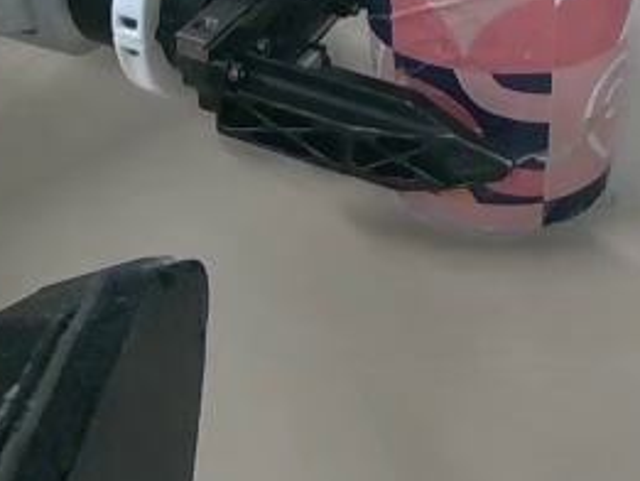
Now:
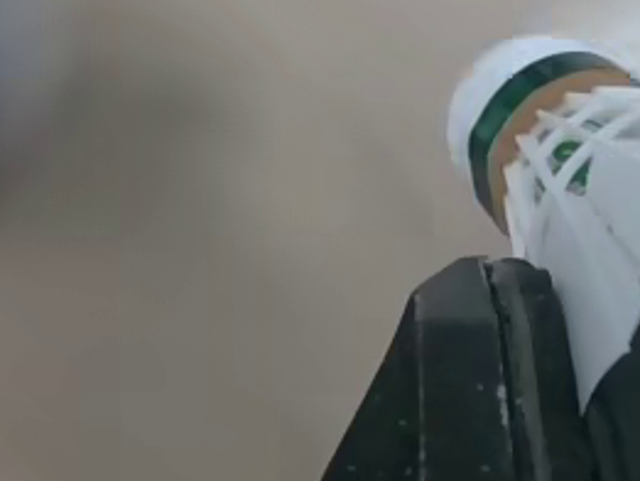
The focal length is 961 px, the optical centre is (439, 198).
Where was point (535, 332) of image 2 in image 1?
on the gripper
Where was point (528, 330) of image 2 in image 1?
on the gripper
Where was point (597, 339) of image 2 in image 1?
moved
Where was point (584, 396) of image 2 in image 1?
on the gripper
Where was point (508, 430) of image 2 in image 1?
on the gripper
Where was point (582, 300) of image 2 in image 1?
moved
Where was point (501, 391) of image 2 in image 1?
on the gripper
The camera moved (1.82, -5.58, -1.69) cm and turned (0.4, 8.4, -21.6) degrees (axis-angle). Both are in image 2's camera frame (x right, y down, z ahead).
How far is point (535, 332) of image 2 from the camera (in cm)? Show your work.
Same point in image 1: it moves with the camera, so can't triangulate
Estimated depth ~ 7.2 cm
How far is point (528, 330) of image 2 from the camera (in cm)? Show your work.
Same point in image 1: it moves with the camera, so can't triangulate
Estimated depth ~ 7.2 cm
